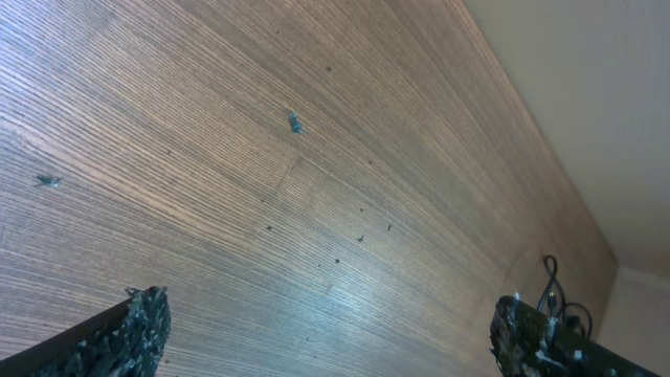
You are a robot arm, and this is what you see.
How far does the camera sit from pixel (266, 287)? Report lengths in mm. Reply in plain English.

The camera is separated from pixel (266, 287) by 301 millimetres.

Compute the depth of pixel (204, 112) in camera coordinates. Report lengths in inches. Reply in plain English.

Pixel (204, 112) lies at roughly 10.1 inches from the camera.

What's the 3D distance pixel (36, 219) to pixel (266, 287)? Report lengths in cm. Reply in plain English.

Going straight from pixel (36, 219) to pixel (266, 287) covers 16.9 centimetres.

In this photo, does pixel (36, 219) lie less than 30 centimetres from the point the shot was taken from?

Yes.

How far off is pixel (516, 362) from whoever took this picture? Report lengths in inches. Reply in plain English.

Measured from the camera, pixel (516, 362) is 3.3 inches away.

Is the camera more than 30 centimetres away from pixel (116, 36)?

No.

